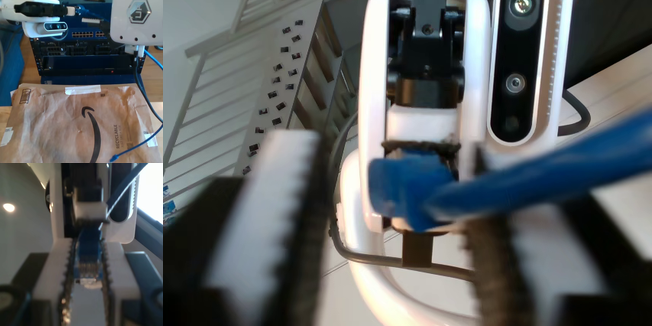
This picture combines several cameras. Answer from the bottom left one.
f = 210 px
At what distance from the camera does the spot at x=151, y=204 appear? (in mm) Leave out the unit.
2388
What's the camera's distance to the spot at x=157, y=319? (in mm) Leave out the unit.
60
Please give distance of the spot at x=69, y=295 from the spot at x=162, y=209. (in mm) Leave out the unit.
2464
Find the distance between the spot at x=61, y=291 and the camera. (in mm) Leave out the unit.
78
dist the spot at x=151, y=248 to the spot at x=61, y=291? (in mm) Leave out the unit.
2351
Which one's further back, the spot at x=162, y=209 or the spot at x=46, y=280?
spot at x=162, y=209
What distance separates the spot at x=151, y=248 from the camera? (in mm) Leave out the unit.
2293
